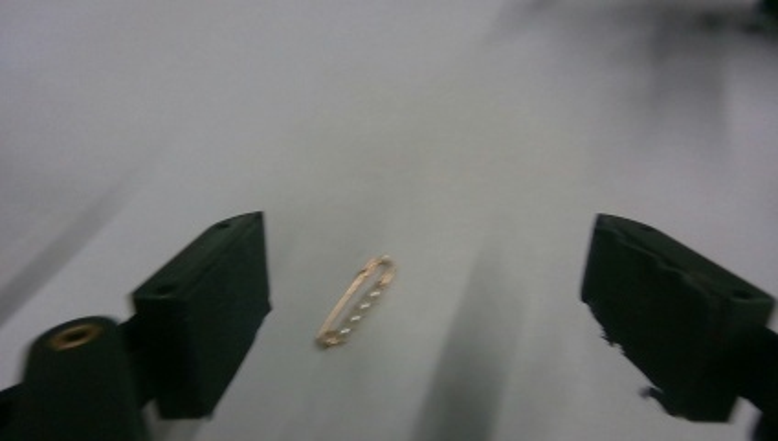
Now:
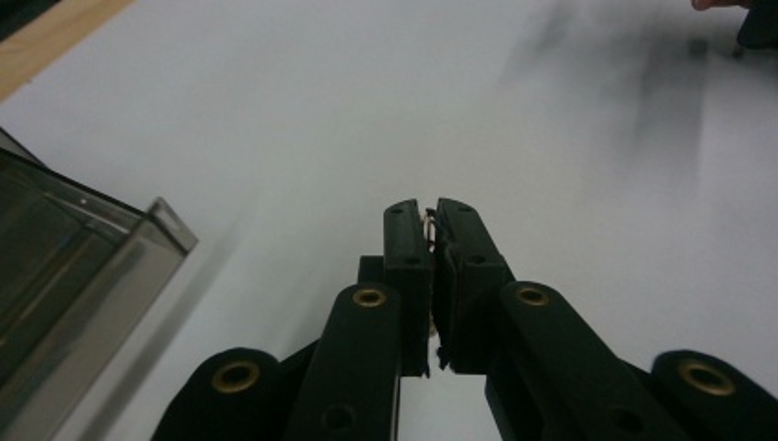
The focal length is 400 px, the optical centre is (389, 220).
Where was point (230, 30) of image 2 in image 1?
out of view
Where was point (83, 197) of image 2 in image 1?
out of view
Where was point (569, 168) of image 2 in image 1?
[574, 135]
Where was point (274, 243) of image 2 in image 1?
[172, 210]
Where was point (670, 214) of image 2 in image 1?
[703, 193]
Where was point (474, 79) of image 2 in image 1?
[455, 34]
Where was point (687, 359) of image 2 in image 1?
on the gripper
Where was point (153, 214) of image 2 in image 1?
moved
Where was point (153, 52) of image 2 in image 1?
out of view
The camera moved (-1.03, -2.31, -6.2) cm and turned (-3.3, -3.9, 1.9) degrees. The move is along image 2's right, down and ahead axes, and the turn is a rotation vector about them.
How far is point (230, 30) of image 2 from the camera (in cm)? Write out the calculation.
In image 1: out of view, so can't triangulate
Depth ≈ 31.9 cm
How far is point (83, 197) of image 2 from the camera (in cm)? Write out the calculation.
In image 1: out of view, so can't triangulate
Depth ≈ 13.0 cm
